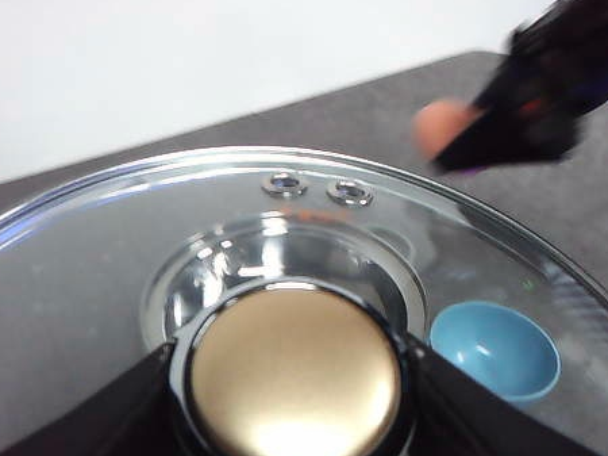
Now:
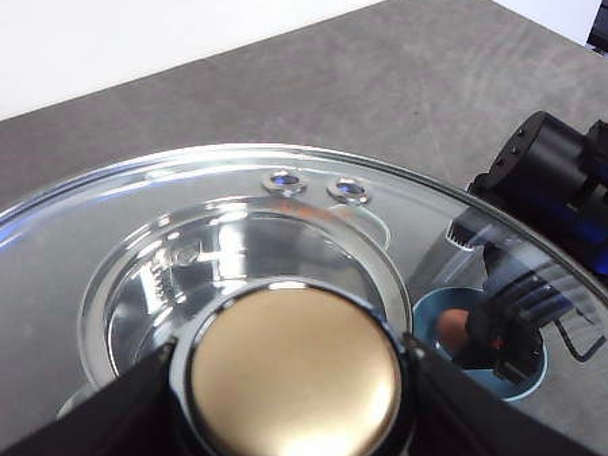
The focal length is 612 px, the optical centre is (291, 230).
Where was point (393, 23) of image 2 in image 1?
[429, 83]
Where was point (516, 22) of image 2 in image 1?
hidden
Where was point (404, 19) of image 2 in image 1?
[440, 80]
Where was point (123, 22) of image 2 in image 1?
[186, 79]
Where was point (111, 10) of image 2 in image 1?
[177, 68]
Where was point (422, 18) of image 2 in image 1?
[456, 79]
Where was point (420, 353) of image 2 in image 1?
on the gripper
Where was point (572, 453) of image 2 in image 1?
on the gripper
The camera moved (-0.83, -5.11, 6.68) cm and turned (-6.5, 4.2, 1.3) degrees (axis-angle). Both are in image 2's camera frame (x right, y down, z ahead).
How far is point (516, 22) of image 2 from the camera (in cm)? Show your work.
Same point in image 1: hidden, so can't triangulate
Estimated depth: about 107.1 cm
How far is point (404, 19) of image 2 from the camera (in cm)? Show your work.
Same point in image 1: (440, 80)
Lens distortion: small
With the camera's turn undone = (440, 80) rotated by (6.5, -4.2, -1.3) degrees = (393, 4)
Disparity in y = 4 - 19 = -15 px
Pixels from centre = 4 - 230 = -226 px
Depth = (focal length * move down - pixels from centre * move ahead) / disparity = (612 * (-5.11) - (-226) * 6.68) / (-15) = (-3127.32 - (-1509.68)) / (-15) = -1617.64 / (-15) = 107.8 cm
